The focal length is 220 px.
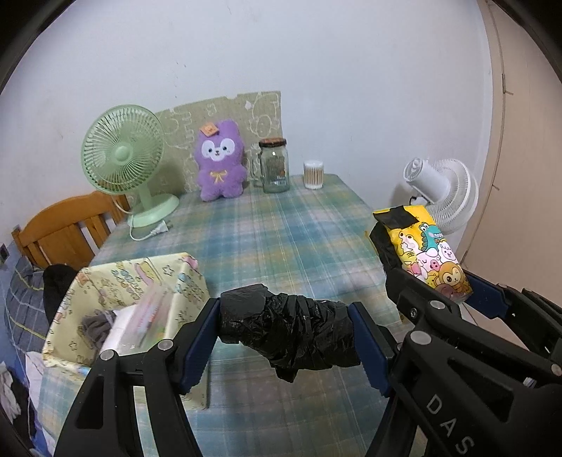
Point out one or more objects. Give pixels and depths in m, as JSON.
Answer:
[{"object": "box", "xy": [102, 281], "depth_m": 0.226}]

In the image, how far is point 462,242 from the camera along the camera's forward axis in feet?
3.161

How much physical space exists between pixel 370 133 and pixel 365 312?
709 mm

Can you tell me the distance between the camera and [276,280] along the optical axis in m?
0.324

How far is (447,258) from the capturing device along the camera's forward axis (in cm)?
10.5

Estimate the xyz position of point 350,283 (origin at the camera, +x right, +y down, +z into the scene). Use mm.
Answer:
(100, 56, 308)

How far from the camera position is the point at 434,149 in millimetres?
669

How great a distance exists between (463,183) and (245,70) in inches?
29.21

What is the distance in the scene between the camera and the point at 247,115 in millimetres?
539

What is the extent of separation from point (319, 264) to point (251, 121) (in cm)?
46.9

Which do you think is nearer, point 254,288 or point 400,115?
point 254,288

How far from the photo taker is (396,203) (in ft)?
2.646

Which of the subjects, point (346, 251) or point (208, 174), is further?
point (208, 174)

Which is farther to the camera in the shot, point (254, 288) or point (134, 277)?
point (134, 277)

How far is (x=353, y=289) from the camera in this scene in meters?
0.299

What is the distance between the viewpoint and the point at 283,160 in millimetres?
531

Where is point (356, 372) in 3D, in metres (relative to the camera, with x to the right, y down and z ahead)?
(0.081, 0.141, 0.202)

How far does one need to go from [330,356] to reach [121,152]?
20.24 inches
